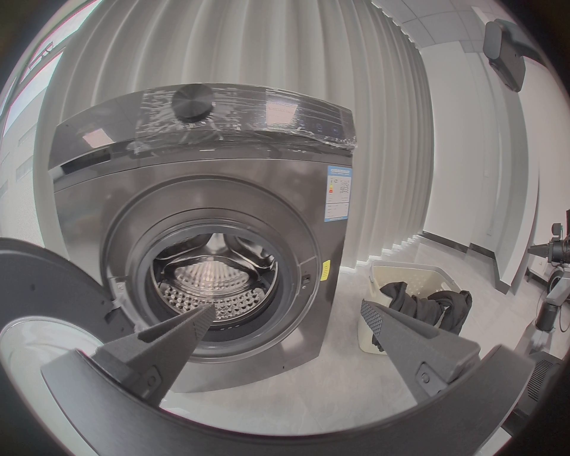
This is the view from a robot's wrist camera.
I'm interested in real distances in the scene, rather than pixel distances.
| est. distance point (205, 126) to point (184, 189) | 9.4 cm |
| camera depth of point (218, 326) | 35.3 cm |
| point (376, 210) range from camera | 108.3 cm |
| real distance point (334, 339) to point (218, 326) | 54.7 cm |
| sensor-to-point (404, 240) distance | 156.9 cm |
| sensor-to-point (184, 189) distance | 19.6 cm |
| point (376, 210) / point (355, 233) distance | 27.4 cm |
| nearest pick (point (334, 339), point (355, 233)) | point (334, 339) |
